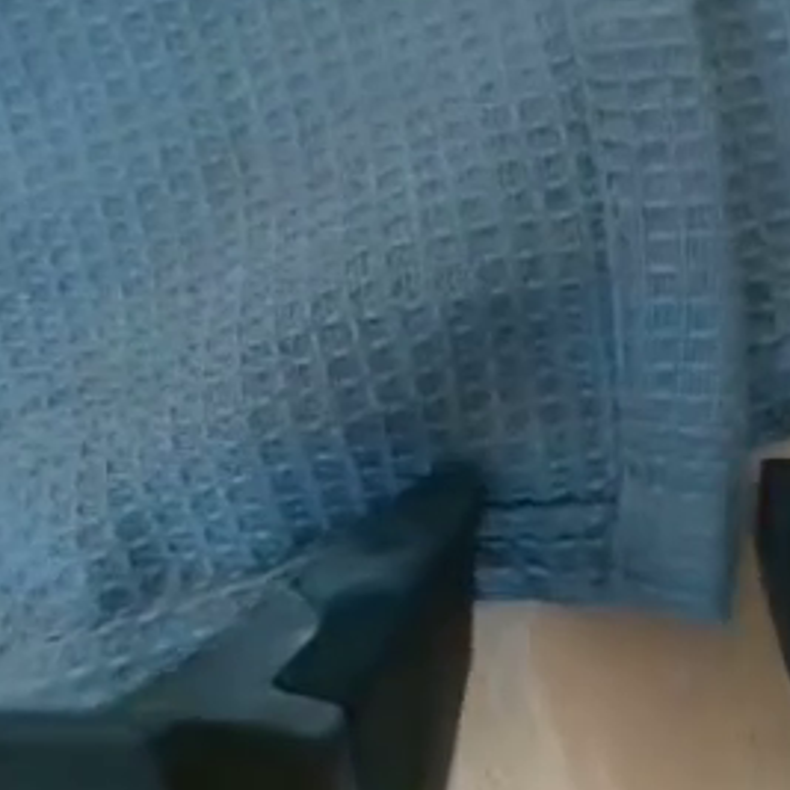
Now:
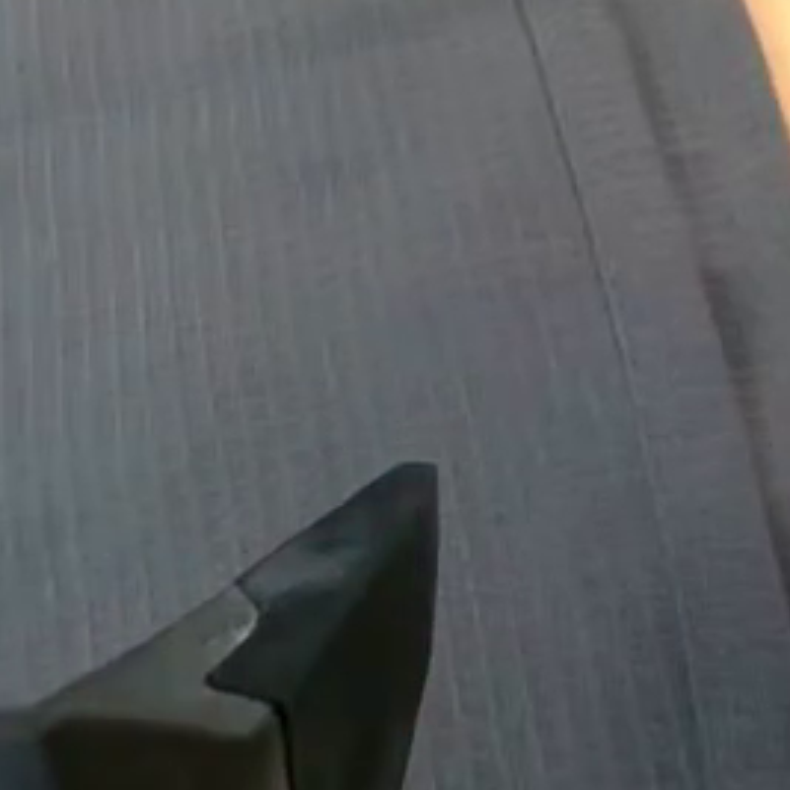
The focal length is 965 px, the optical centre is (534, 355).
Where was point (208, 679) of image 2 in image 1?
on the gripper
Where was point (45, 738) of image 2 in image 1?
on the gripper
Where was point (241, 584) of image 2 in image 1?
on the gripper
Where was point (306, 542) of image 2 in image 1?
on the gripper
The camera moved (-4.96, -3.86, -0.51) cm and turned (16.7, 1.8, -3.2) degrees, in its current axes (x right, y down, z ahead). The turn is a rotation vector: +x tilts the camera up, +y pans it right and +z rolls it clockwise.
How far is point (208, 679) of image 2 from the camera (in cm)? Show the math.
Match in image 1: it moves with the camera, so can't triangulate
Depth by eye ≈ 6.0 cm
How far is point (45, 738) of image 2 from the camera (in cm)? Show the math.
Match in image 1: it moves with the camera, so can't triangulate
Depth by eye ≈ 3.5 cm
